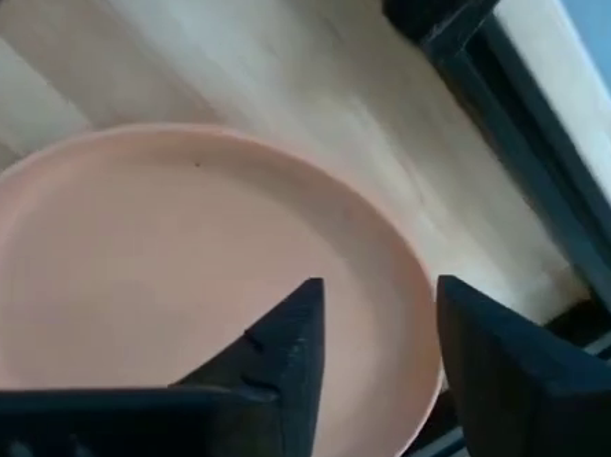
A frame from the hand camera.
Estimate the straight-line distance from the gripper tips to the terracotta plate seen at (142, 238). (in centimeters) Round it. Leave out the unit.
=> 10
